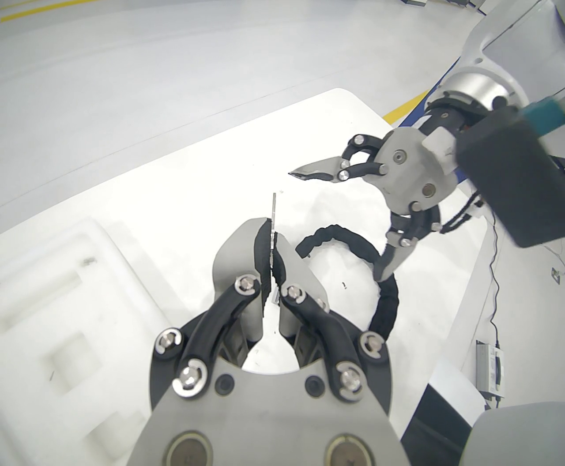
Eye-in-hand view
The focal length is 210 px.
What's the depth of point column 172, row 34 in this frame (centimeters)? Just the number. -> 155.9
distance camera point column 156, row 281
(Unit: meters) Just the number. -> 0.293
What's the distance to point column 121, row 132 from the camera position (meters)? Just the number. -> 1.115
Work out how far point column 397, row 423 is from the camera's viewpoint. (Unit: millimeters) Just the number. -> 292
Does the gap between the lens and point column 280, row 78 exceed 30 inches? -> Yes
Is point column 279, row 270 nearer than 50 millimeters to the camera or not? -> No
